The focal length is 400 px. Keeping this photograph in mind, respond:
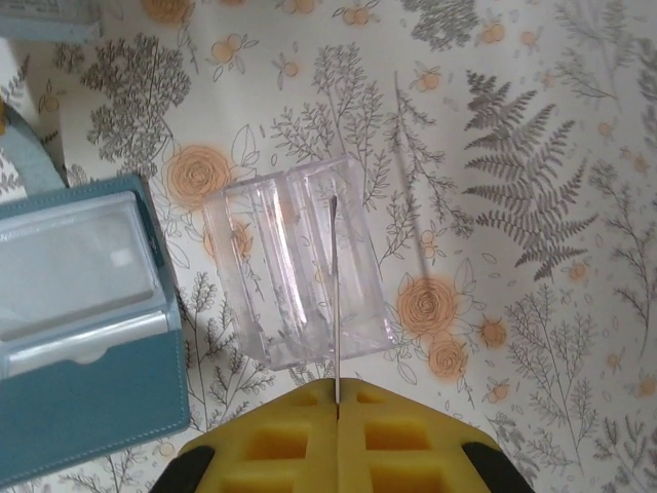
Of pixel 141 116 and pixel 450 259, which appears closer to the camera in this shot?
pixel 141 116

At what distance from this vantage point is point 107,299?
23.1 centimetres

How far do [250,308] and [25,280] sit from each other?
0.416 ft

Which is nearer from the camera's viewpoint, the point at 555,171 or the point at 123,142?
the point at 123,142

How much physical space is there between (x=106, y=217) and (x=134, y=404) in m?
0.105

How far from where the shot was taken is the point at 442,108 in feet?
0.890

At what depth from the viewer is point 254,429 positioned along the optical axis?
69mm

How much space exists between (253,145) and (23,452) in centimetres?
20.5

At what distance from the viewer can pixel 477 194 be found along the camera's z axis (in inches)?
11.03

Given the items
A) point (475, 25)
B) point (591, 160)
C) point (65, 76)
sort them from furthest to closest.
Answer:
point (591, 160) → point (475, 25) → point (65, 76)

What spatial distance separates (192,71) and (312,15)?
0.083m

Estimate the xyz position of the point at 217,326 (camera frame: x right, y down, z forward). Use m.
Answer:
(-0.073, 0.051, 0.254)

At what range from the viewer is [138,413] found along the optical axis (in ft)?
0.686

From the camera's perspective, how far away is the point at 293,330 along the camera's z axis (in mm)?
262

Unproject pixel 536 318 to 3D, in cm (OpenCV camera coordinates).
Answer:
(15.2, 5.4, 29.6)

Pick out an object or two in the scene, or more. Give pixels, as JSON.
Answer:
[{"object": "clear box", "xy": [276, 267]}, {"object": "thin credit card", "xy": [336, 288]}]

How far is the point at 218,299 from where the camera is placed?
0.253m

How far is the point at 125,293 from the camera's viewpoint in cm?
23.3
